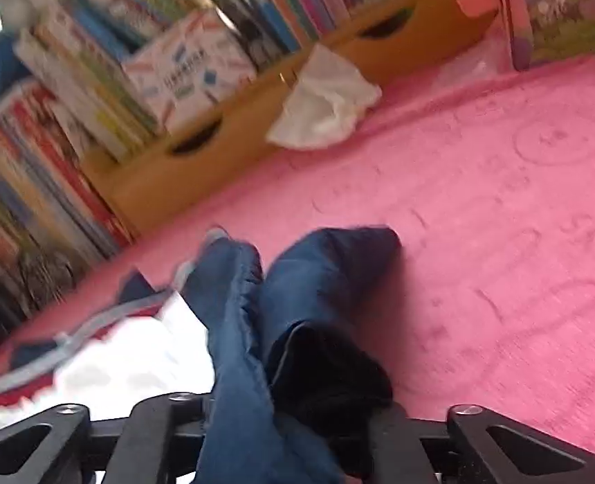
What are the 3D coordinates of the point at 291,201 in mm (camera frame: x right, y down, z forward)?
(-5, -35, 448)

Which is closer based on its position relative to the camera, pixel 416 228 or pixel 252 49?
pixel 416 228

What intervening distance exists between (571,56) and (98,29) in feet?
1.641

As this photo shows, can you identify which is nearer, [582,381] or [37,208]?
[582,381]

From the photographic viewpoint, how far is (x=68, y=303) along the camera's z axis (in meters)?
0.570

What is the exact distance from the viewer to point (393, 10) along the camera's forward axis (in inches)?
19.92

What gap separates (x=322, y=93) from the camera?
50.5cm

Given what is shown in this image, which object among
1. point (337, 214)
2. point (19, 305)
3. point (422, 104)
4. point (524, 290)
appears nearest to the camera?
point (524, 290)

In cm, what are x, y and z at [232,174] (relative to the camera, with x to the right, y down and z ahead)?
(-7.0, -7.3, 55.1)

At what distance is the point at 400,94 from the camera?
19.45 inches

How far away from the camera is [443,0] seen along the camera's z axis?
1.630 ft

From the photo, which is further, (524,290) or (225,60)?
(225,60)

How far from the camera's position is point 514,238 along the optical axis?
25.2cm

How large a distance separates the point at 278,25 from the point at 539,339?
443mm

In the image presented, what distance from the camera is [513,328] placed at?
0.207 meters

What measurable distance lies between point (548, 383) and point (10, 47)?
2.123 feet

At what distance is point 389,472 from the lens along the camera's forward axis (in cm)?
7.0

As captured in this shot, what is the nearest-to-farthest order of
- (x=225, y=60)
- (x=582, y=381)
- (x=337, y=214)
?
(x=582, y=381), (x=337, y=214), (x=225, y=60)

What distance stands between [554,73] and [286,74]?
270mm

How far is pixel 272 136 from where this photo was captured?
0.515 metres

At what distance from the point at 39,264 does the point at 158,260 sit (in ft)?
0.675

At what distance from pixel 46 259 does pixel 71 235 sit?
0.047m

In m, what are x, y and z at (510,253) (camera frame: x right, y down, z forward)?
(0.107, 0.006, 0.245)
